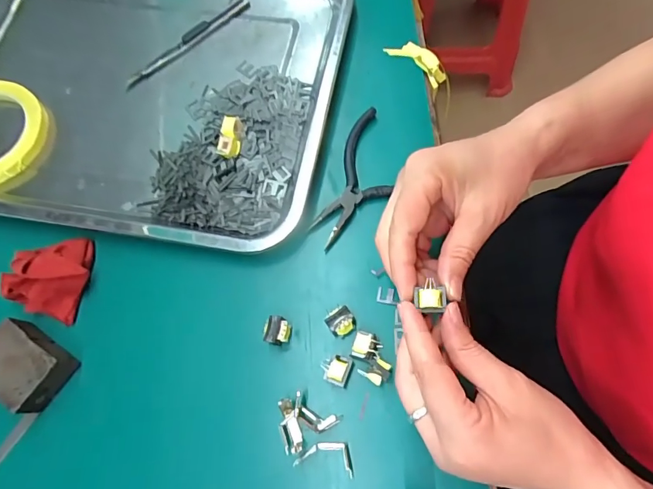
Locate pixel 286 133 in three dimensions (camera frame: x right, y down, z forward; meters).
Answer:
(-0.034, -0.094, 0.373)

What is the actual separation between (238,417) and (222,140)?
0.22m

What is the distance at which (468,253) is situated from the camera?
0.26 metres

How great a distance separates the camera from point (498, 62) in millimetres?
1102

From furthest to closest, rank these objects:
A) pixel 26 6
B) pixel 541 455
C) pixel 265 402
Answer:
pixel 26 6, pixel 265 402, pixel 541 455

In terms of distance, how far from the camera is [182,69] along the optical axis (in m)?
0.42

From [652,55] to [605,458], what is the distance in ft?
0.92

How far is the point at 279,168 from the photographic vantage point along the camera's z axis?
0.36 metres

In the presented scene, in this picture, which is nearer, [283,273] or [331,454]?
[331,454]

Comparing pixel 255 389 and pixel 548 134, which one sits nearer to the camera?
pixel 548 134

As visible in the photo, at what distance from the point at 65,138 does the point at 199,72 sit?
132mm

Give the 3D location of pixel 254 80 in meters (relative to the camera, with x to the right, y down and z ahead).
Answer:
(-0.064, -0.147, 0.399)

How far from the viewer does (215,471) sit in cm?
29.7

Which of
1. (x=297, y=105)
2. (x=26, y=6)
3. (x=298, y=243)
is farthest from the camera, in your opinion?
(x=26, y=6)

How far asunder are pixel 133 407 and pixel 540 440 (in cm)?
27.0

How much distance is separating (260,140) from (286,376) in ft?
0.65

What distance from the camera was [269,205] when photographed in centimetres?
35.5

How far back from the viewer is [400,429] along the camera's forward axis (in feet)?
0.92

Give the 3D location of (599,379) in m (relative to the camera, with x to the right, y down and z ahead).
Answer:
(0.190, 0.094, 0.284)

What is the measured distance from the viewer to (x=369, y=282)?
1.075 ft

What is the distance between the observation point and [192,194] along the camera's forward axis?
359 millimetres

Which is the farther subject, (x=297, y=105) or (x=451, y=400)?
(x=297, y=105)

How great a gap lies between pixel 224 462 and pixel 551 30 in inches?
71.07
